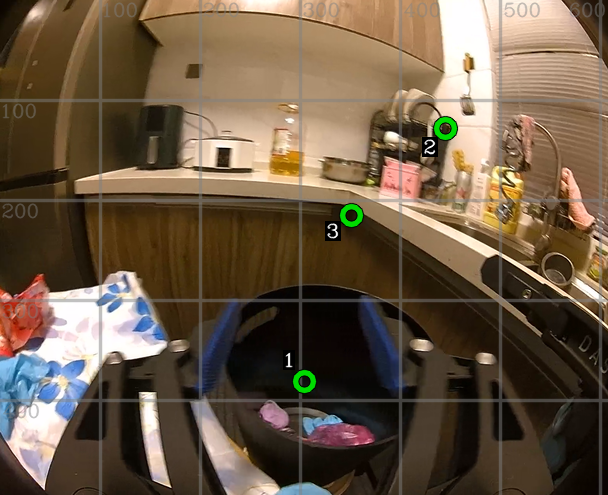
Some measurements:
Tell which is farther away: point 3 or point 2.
Point 2.
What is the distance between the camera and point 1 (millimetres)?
Roughly 364 millimeters.
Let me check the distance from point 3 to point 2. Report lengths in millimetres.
Roughly 728 millimeters.
